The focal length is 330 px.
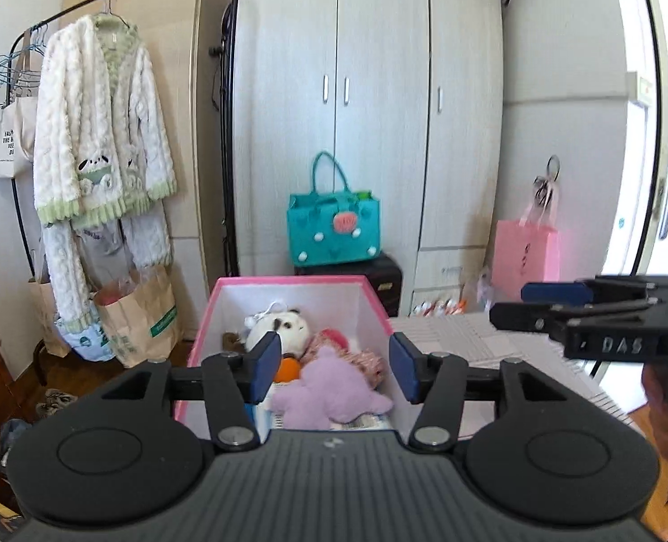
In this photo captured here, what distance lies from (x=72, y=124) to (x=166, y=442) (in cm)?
95.6

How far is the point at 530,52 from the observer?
911 mm

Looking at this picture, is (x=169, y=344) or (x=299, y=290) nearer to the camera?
(x=299, y=290)

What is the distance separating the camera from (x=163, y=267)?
47.82 inches

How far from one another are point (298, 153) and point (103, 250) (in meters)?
0.952

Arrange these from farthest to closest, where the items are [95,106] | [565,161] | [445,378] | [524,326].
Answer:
1. [565,161]
2. [95,106]
3. [524,326]
4. [445,378]

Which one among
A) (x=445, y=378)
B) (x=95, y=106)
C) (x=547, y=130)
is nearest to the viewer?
(x=445, y=378)

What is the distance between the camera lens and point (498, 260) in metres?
1.166

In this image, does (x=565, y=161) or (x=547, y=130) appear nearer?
(x=565, y=161)

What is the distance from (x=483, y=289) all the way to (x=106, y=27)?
5.646ft

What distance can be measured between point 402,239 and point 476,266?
1.326 feet

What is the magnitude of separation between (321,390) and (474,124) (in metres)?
1.237

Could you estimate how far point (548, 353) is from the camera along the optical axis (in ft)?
1.570

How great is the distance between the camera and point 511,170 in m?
1.192

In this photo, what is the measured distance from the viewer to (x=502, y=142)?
1.241m

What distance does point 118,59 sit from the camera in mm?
727

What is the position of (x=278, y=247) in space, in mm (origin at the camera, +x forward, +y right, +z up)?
(1238, -208, 90)

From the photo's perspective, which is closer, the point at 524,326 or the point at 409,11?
the point at 524,326

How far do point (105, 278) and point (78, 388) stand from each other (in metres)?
0.532

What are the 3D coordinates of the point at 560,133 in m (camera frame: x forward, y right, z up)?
(0.866, 0.767, 0.459)

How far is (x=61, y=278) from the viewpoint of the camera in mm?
717

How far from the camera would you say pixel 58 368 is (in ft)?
3.776

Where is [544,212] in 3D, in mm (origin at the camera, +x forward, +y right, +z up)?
(963, 716, 195)
